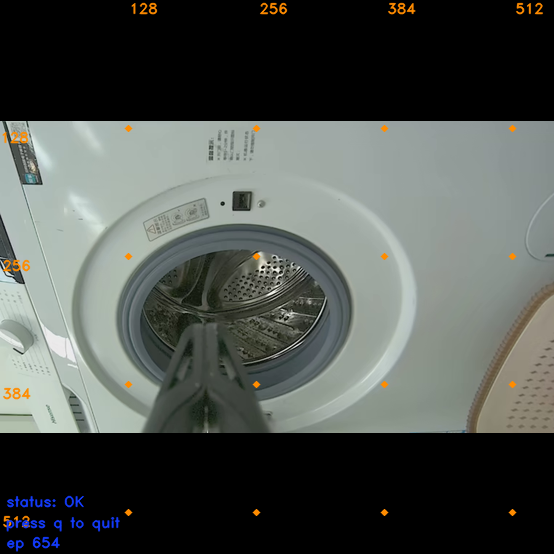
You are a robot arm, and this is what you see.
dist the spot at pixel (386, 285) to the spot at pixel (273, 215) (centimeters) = 19.0
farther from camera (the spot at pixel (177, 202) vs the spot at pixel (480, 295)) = spot at pixel (480, 295)
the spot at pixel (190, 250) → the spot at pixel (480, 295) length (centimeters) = 39.5
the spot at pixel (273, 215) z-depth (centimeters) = 45.0
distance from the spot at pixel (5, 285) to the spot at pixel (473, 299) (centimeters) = 63.8
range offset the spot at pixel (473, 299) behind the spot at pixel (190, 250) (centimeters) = 9.4
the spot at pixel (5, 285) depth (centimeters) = 42.5
